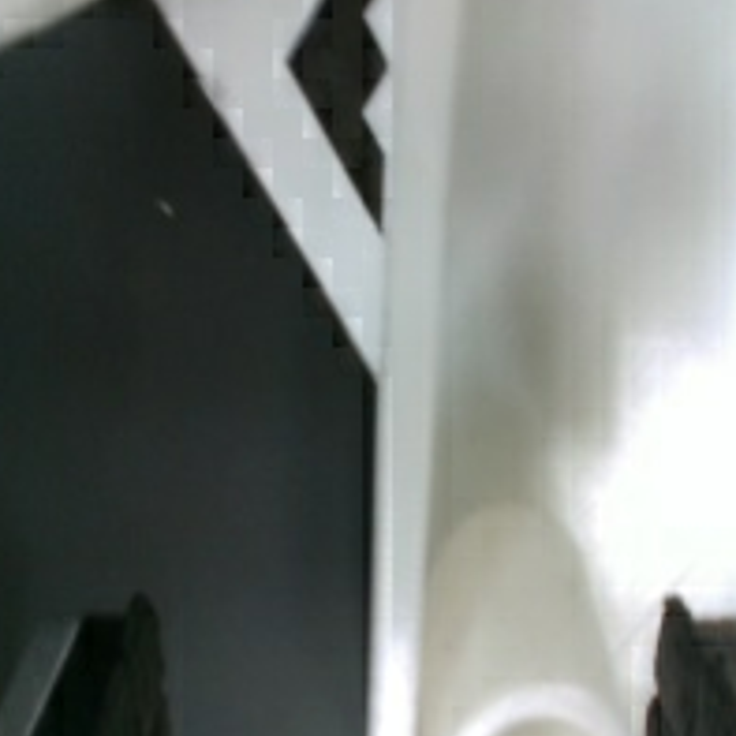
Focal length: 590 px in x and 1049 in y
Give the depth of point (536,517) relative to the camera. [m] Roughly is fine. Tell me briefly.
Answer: Approximately 0.11m.
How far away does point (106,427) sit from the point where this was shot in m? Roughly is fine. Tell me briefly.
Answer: Roughly 0.11m from the viewpoint.
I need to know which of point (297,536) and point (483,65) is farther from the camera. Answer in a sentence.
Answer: Point (297,536) lies farther out.
